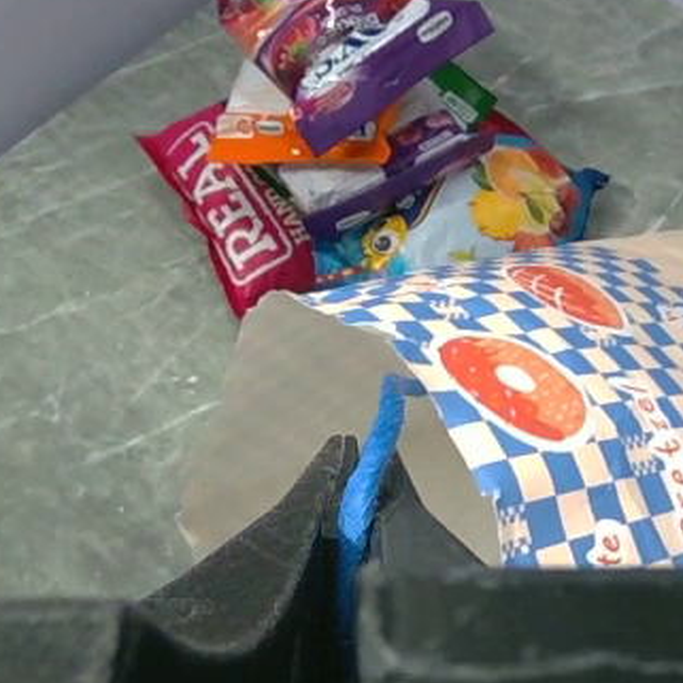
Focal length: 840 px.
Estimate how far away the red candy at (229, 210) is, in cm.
63.0
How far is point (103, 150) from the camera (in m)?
0.717
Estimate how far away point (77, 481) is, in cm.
57.9
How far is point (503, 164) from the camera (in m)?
0.567
